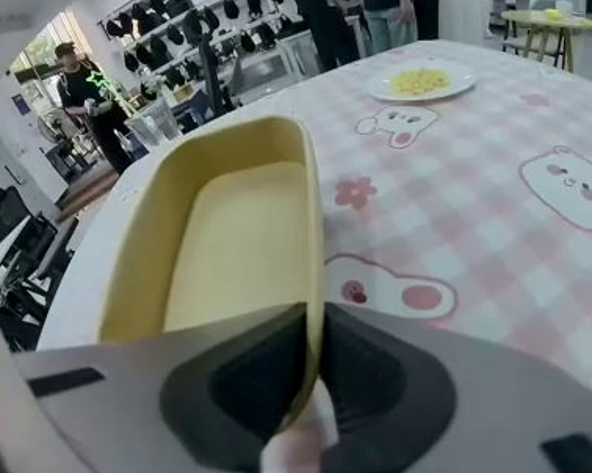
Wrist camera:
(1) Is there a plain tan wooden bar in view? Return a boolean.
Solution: False
